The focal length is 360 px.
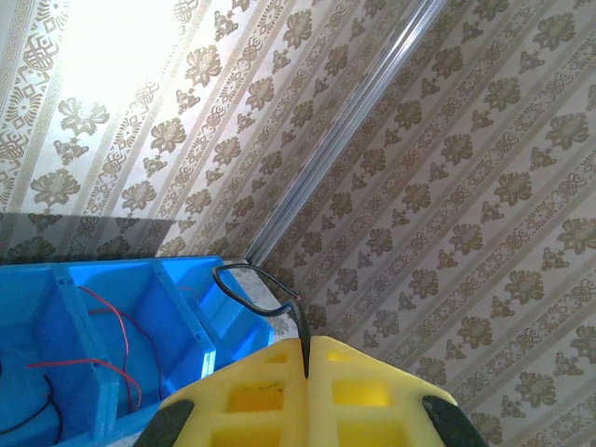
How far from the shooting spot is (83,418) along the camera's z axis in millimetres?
431

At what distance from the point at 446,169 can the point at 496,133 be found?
12.0 cm

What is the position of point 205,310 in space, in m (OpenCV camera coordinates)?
(-0.200, 0.180, 0.756)

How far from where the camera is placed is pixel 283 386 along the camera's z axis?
0.071 meters

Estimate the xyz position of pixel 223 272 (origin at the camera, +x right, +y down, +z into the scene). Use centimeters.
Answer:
(-15.8, 9.8, 74.1)

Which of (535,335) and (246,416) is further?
(535,335)

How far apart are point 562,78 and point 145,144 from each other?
30.54 inches

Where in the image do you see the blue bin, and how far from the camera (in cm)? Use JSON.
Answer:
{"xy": [196, 322], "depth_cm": 57.2}

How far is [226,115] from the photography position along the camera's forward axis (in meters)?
0.688

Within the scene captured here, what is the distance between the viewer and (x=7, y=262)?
597mm

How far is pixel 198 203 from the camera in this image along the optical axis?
80.3 cm

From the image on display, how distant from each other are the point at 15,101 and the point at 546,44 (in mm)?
892

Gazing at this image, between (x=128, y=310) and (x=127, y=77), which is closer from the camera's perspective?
(x=127, y=77)

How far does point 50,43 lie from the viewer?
1.447ft

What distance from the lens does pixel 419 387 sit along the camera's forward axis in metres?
0.067

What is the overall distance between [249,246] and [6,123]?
0.666 meters

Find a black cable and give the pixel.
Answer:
(272, 300)

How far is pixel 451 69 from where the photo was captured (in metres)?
0.792

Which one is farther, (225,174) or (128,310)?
(225,174)
